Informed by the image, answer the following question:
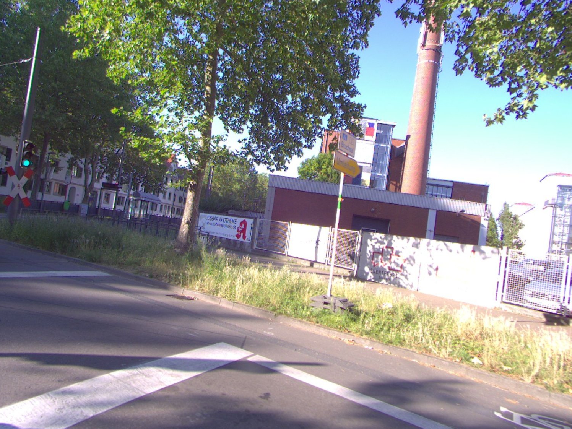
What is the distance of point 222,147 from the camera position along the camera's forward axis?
12.3 m

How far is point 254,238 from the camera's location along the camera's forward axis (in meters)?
20.1

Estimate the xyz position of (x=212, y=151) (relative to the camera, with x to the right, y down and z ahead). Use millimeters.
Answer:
(-2325, -1918, 11969)

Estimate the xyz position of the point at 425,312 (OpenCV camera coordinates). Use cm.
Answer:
(304, 204, 818)

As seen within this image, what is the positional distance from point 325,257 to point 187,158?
7538 mm

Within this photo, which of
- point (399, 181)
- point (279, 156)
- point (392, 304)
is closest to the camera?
point (392, 304)

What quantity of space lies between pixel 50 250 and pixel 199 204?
4.37 meters

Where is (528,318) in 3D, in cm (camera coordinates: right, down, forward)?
(658, 271, 1026)

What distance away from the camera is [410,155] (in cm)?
5171

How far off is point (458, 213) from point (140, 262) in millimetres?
22091

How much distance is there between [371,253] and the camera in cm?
1467

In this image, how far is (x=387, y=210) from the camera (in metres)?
25.9

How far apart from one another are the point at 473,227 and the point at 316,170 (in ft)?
88.6

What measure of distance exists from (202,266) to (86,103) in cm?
2301

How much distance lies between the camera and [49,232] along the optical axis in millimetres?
10670

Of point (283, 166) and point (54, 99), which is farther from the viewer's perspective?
point (54, 99)

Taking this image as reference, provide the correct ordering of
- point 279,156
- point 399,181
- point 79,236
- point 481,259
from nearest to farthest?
point 79,236 < point 481,259 < point 279,156 < point 399,181

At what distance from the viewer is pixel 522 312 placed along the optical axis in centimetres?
1061

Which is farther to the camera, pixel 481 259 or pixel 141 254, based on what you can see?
pixel 481 259

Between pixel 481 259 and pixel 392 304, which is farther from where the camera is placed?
pixel 481 259

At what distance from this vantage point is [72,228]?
10.6 meters

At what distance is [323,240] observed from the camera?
16.6 m

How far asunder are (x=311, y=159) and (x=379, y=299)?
4503 cm
